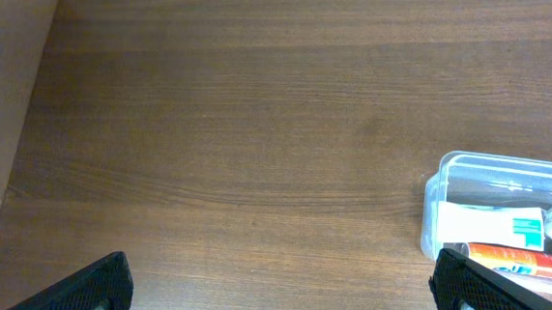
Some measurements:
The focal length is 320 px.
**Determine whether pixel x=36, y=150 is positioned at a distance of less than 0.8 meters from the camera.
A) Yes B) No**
A) Yes

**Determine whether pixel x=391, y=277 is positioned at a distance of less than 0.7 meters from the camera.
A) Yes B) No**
A) Yes

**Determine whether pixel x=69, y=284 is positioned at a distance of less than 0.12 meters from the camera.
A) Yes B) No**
A) Yes

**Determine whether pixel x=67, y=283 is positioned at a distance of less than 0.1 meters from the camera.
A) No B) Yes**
B) Yes

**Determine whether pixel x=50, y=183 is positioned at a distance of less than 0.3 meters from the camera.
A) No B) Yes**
A) No

